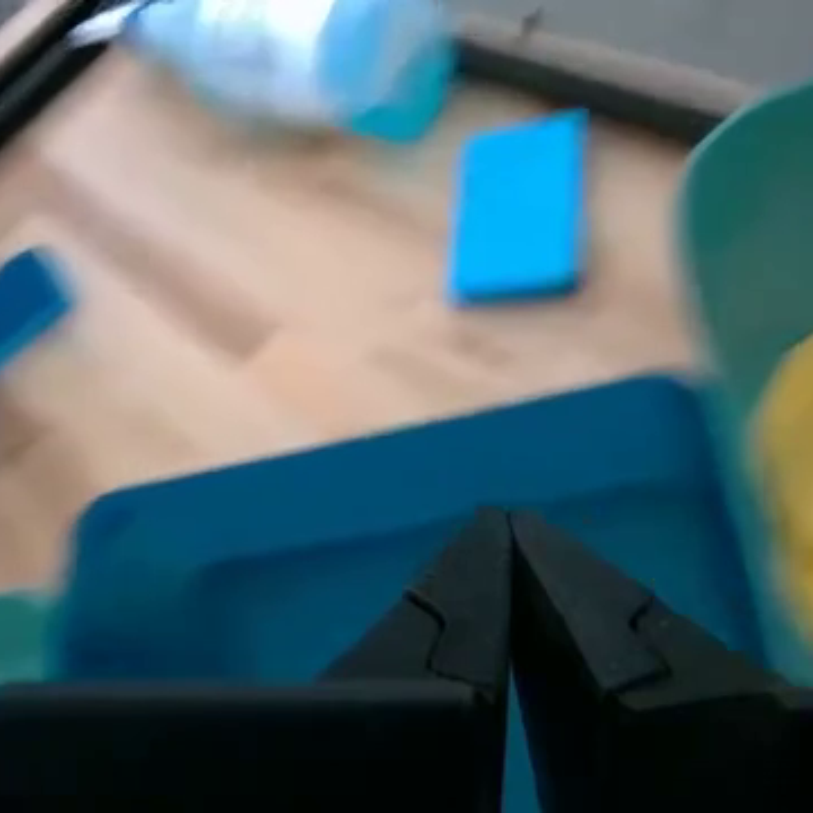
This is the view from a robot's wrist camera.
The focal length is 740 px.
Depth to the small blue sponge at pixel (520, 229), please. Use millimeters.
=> Depth: 364 millimeters.
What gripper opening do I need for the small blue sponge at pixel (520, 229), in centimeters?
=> 6.5 centimeters, roughly.
